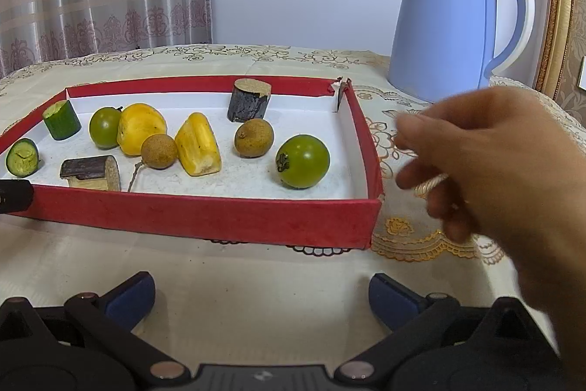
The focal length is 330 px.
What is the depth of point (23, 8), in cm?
64.4
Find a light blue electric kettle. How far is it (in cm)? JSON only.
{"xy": [446, 21], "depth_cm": 31.4}
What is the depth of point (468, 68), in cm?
33.5
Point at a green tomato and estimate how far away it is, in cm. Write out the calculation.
Location: (302, 156)
Edges: (282, 181), (322, 141)
Size in the image = sqrt((322 - 282)^2 + (181 - 141)^2) = 57 px
Real size: about 3.5 cm
Depth = focal length * real size / size in the image = 330 * 3.5 / 57 = 20.3 cm
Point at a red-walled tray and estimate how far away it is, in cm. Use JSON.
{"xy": [297, 221], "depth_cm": 16.1}
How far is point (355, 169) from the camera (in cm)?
22.2
